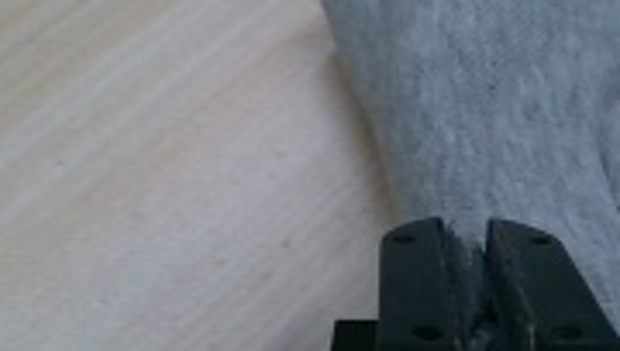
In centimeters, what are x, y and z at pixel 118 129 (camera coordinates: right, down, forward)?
(-3.4, -0.8, 14.4)

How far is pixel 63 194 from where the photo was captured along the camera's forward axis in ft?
0.45

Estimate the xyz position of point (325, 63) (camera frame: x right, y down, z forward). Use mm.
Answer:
(4, -22, 151)

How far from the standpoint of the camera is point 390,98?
11.0 cm

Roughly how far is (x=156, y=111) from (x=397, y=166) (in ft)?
0.19

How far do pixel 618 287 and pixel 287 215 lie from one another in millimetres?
60

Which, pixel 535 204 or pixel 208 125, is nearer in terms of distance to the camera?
pixel 535 204

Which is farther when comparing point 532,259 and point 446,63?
point 446,63

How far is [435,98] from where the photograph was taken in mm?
106

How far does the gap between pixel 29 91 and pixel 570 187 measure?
0.10 m

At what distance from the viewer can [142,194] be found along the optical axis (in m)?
0.14

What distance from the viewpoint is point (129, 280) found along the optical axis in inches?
4.98

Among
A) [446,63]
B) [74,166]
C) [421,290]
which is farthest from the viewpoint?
[74,166]

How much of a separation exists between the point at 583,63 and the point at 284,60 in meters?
0.06

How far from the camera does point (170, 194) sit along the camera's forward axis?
13.6cm

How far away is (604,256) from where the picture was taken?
0.09 m

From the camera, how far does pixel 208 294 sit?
0.410ft

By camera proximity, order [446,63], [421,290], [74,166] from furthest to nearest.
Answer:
[74,166], [446,63], [421,290]

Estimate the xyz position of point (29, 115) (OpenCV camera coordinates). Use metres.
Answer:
(-0.051, -0.011, 0.146)

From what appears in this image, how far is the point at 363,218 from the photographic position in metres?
0.13

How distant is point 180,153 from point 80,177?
1.8 cm

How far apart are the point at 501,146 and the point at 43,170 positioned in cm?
8.2

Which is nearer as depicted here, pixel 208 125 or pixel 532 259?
pixel 532 259
